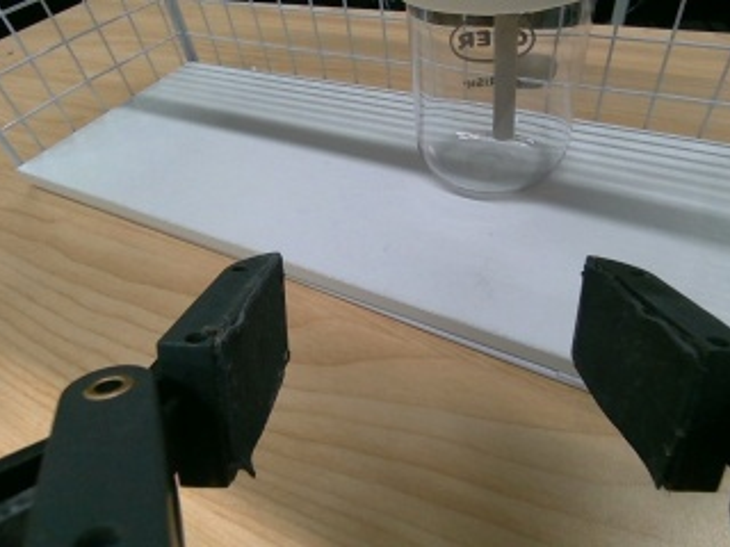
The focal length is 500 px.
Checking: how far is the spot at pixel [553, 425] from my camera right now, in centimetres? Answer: approx. 16.7 cm
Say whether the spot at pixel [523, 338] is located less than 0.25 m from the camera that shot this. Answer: yep
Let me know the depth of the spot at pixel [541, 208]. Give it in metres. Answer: approx. 0.218 m
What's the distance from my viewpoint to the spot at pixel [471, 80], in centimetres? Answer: approx. 18.3 cm
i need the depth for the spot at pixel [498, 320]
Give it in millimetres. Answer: approx. 181 mm
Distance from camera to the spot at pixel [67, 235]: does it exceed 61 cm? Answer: nope
